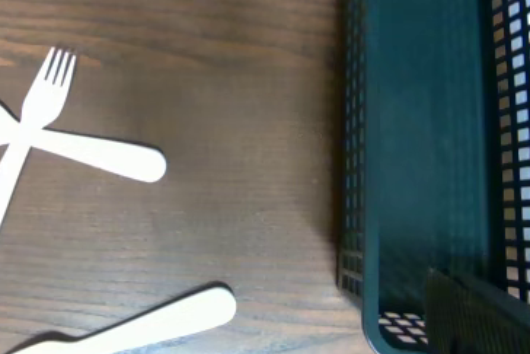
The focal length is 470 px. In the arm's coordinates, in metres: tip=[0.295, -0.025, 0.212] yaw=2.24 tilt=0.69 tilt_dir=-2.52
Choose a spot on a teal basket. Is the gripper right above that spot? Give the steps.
Teal basket: at (479, 179)
Spot straight below the gripper: (180, 254)
Offset right in the image ≈ 0.207 m
Offset up in the image ≈ 0.052 m
Image right, in the arm's axes = (cos(yaw), sin(yaw)) = (cos(2.24), sin(2.24)) = (-0.620, 0.784)
Image up, in the arm's axes = (-sin(yaw), cos(yaw)) = (-0.784, -0.620)
Move = offset right × image right + offset up × image up = 0.207 × (-0.620, 0.784) + 0.052 × (-0.784, -0.620) = (-0.169, 0.130) m
Target = tip + move = (0.295, -0.025) + (-0.169, 0.130) = (0.126, 0.105) m
Distance to move = √((-0.169)² + 0.130²) = 0.213 m
Lined up (within 0.02 m)? 0.213 ≥ 0.02, so no
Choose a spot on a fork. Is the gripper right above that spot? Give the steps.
Fork: at (42, 105)
Spot straight below the gripper: (180, 254)
Offset right in the image ≈ -0.098 m
Offset up in the image ≈ 0.099 m
Image right, in the arm's axes = (cos(yaw), sin(yaw)) = (cos(2.24), sin(2.24)) = (-0.620, 0.784)
Image up, in the arm's axes = (-sin(yaw), cos(yaw)) = (-0.784, -0.620)
Move = offset right × image right + offset up × image up = -0.098 × (-0.620, 0.784) + 0.099 × (-0.784, -0.620) = (-0.017, -0.138) m
Target = tip + move = (0.295, -0.025) + (-0.017, -0.138) = (0.278, -0.163) m
Distance to move = √((-0.017)² + (-0.138)²) = 0.139 m
Lined up (within 0.02 m)? 0.139 ≥ 0.02, so no
